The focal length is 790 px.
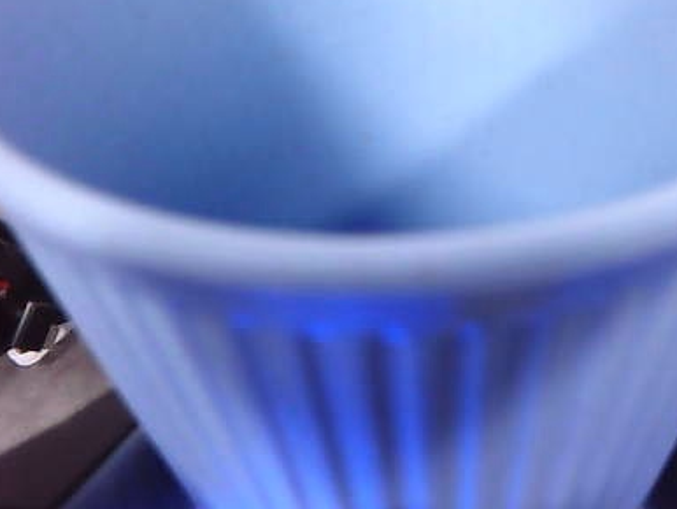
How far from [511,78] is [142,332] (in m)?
0.072

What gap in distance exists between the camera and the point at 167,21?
100mm

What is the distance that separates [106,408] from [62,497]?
0.073 ft

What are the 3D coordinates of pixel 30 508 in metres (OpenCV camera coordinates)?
(-0.028, 0.023, 0.077)

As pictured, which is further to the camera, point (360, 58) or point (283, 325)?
point (360, 58)

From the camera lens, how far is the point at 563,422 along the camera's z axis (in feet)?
0.207

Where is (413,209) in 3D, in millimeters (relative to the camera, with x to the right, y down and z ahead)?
(12, -7, 128)

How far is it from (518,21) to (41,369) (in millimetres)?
368

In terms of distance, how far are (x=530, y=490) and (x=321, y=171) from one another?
0.065m

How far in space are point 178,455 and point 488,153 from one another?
0.066 meters

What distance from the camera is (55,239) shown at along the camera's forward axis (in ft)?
0.180

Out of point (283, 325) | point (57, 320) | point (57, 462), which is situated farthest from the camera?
point (57, 320)

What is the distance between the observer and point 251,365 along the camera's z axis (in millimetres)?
58

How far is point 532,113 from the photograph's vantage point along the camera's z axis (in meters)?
0.112

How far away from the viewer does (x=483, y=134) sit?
118 mm

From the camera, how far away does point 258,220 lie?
0.396 ft

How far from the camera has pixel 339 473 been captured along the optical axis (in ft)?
0.223

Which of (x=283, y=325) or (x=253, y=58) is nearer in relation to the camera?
(x=283, y=325)

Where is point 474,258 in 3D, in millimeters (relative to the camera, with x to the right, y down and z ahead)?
(8, 0, 49)

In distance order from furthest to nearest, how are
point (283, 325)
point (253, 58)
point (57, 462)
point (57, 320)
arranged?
point (57, 320)
point (253, 58)
point (57, 462)
point (283, 325)

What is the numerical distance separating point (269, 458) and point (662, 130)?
0.202ft

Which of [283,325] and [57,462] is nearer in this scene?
[283,325]

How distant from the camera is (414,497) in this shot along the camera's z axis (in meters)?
0.070
